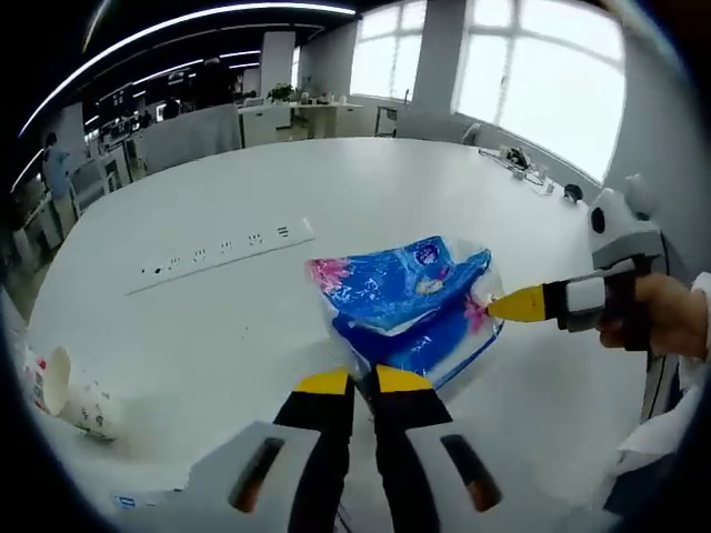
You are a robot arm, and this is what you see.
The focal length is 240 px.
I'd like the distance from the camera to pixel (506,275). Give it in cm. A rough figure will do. 30 cm.
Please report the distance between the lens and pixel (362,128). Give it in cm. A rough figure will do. 290 cm.
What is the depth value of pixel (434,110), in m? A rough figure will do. 2.16 m.
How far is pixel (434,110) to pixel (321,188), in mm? 2518 mm.
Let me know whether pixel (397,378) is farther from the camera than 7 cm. Yes.
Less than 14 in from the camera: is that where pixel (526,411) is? Yes.
